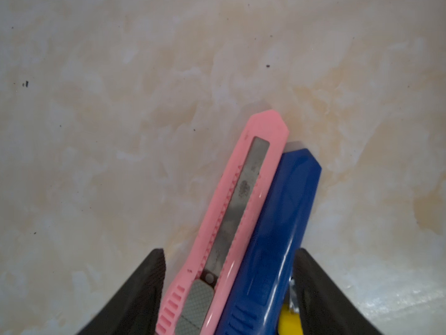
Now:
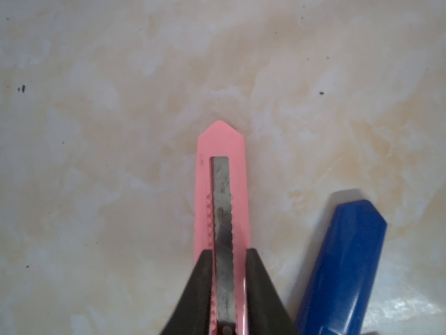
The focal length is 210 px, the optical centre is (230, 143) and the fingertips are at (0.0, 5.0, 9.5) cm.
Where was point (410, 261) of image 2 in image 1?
[350, 203]
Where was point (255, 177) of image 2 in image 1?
[217, 141]
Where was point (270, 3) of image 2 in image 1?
out of view
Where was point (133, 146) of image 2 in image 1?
[117, 124]
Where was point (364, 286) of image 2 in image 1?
[299, 224]
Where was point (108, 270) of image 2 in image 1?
[101, 231]
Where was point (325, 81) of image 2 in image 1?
[270, 55]
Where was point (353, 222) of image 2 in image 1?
[290, 168]
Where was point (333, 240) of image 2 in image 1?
[275, 185]
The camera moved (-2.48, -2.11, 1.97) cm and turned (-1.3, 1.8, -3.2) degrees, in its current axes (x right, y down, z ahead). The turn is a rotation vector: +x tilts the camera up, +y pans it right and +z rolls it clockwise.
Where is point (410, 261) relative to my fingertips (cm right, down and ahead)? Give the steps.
In image 1: (350, 203)
Lens distortion: small
Corrected for the turn = (350, 203) rotated by (1.3, -1.8, 3.2) degrees = (337, 203)
Disparity in x = 337 - 410 = -73 px
Pixels from centre = 337 - 230 = 107 px
Depth = (focal length · move right - pixels from centre · move ahead) / disparity = (210 · (-2.48) - 107 · 1.97) / (-73) = (-520.8 - 210.79) / (-73) = -731.59 / (-73) = 10.0 cm
Right of the camera ≈ 8.6 cm
Down from the camera ≈ 5.3 cm
Offset = (right, down, depth) - fingertips = (8.6, 5.3, 10.0) - (0.0, 5.0, 9.5) = (8.6, 0.3, 0.5) cm
Between the fingers? no
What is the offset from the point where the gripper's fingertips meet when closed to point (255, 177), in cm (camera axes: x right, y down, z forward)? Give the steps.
In image 1: (217, 141)
Lens distortion: small
Corrected for the turn = (217, 141) rotated by (1.3, -1.8, 3.2) degrees = (211, 135)
Disparity in x = 211 - 255 = -44 px
Pixels from centre = 211 - 230 = -19 px
Depth = (focal length · move right - pixels from centre · move ahead) / disparity = (210 · (-2.48) - (-19) · 1.97) / (-44) = (-520.8 - (-37.43)) / (-44) = -483.37 / (-44) = 11.0 cm
Right of the camera = (x - centre x) · depth / focal length = (255 - 230) · 11.0 / 210 = 1.3 cm
Down from the camera = (y - centre y) · depth / focal length = (177 - 143) · 11.0 / 210 = 1.8 cm
Offset = (right, down, depth) - fingertips = (1.3, 1.8, 11.0) - (0.0, 5.0, 9.5) = (1.3, -3.2, 1.5) cm
Between the fingers? no
